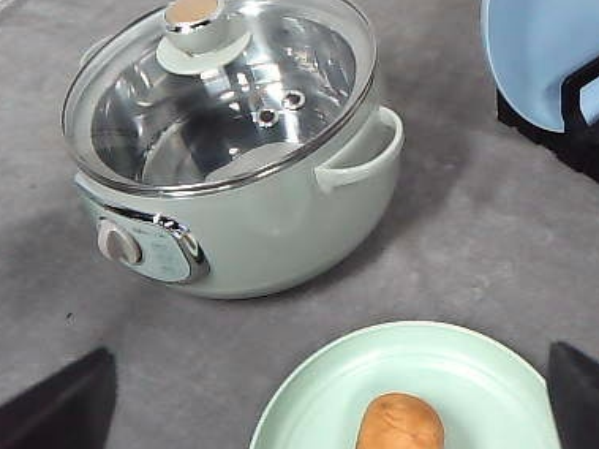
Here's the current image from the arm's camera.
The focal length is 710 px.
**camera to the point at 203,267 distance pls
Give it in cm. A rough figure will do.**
50

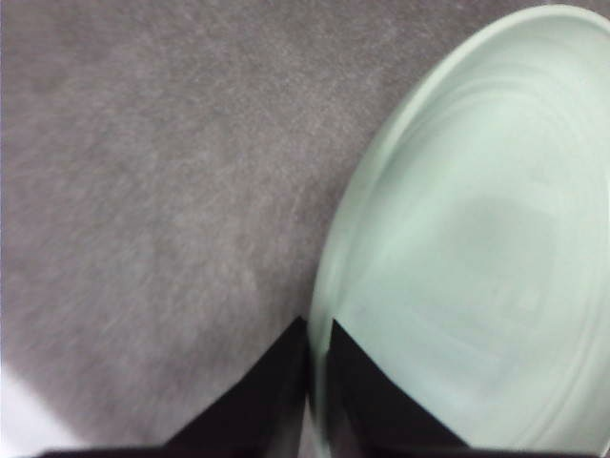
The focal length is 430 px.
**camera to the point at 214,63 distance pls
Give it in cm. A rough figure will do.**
19

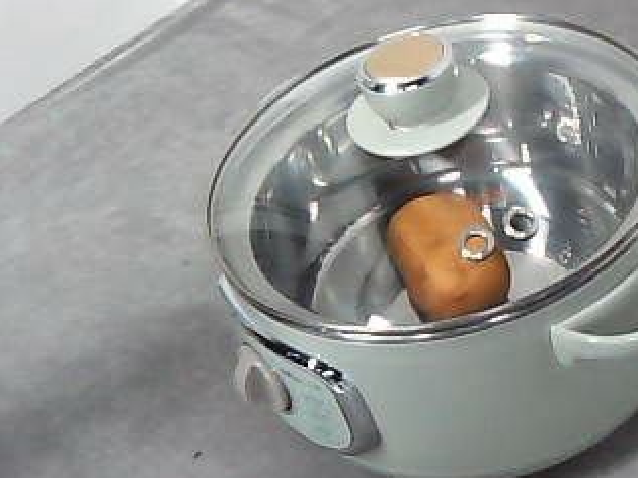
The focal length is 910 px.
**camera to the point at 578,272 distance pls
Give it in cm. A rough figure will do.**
38

